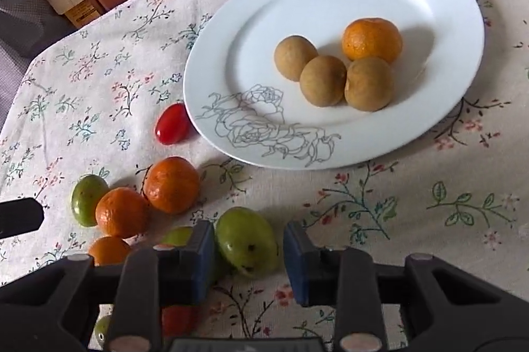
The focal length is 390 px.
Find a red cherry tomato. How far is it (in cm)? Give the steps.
Position in the image: (172, 127)
Endpoints: (154, 131), (189, 118)
Size in the image = sqrt((189 - 154)**2 + (131 - 118)**2) = 37 px
True size ~ 2.5 cm
Depth = focal length * true size / size in the image = 390 * 2.5 / 37 = 26.4 cm
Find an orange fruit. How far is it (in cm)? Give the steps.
Position in the image: (172, 182)
Endpoints: (163, 212), (181, 158)
Size in the image = sqrt((181 - 163)**2 + (212 - 158)**2) = 57 px
True size ~ 3.2 cm
Depth = focal length * true size / size in the image = 390 * 3.2 / 57 = 21.9 cm
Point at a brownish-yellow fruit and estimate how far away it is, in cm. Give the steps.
Position in the image: (368, 89)
Endpoints: (369, 57), (369, 111)
Size in the image = 111 - 57 = 54 px
True size ~ 2.9 cm
Depth = focal length * true size / size in the image = 390 * 2.9 / 54 = 20.9 cm
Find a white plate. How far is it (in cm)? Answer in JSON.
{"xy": [245, 108], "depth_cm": 24.6}
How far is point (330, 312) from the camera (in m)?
0.161
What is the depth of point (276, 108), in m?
0.241
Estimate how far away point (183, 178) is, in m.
0.218
